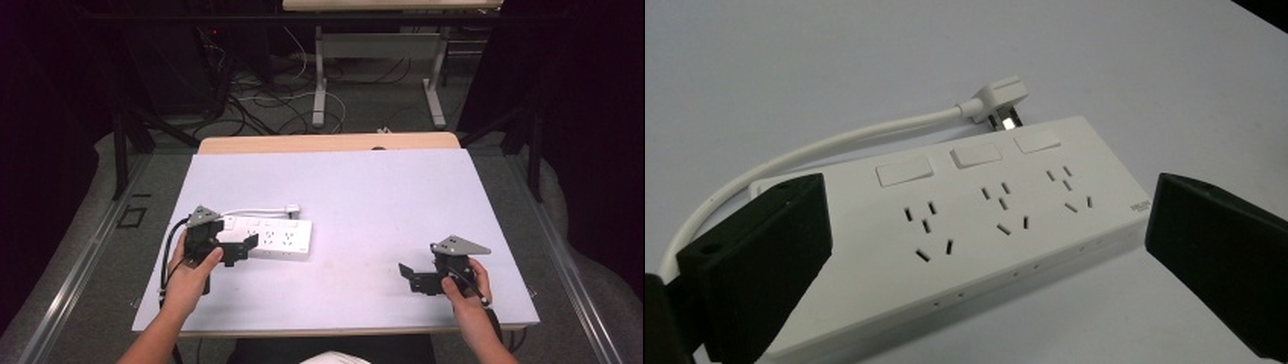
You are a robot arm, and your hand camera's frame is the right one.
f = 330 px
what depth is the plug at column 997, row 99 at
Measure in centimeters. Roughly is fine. 22 cm.
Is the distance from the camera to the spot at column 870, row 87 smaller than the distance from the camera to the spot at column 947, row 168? No.
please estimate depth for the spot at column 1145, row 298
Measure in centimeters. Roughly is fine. 19 cm.
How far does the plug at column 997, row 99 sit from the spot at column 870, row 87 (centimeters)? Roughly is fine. 10 cm.
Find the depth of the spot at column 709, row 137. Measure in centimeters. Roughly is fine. 20 cm.
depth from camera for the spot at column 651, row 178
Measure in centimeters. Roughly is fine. 18 cm.
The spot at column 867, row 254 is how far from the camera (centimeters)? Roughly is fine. 15 cm.
